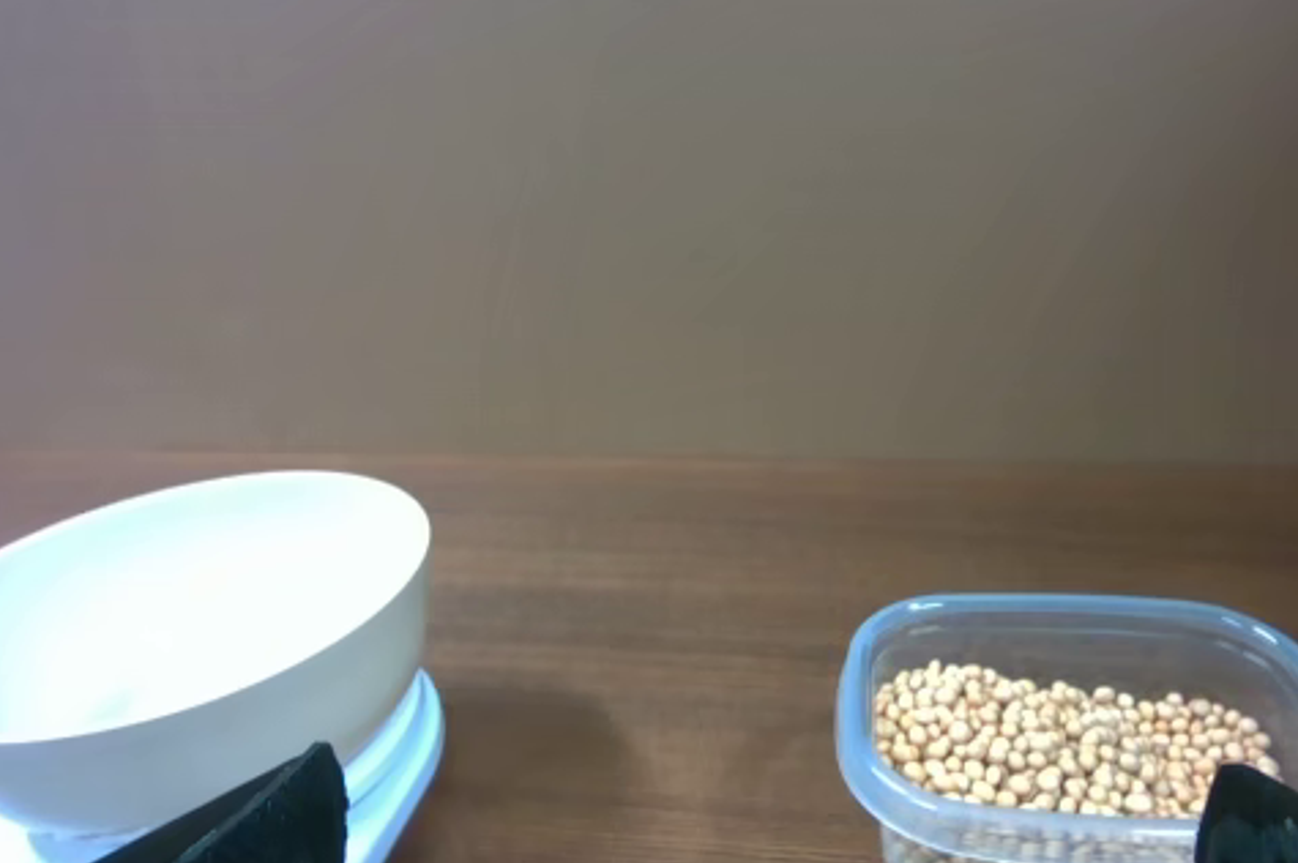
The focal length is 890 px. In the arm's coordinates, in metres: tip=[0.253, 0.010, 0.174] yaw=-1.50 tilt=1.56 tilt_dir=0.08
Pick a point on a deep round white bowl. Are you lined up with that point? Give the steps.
Deep round white bowl: at (187, 634)
Going straight down, the gripper lands: below the image
Offset right in the image ≈ -0.248 m
Offset up in the image ≈ 0.228 m
Image right, in the arm's axes = (cos(yaw), sin(yaw)) = (cos(-1.50), sin(-1.50)) = (0.071, -0.997)
Image up, in the arm's axes = (-sin(yaw), cos(yaw)) = (0.997, 0.071)
Move = offset right × image right + offset up × image up = -0.248 × (0.071, -0.997) + 0.228 × (0.997, 0.071) = (0.210, 0.263) m
Goal = tip + move = (0.253, 0.010) + (0.210, 0.263) = (0.463, 0.273) m
Length of the move = √(0.210² + 0.263²) = 0.337 m
Lined up (within 0.02 m)? 0.337 ≥ 0.02, so no
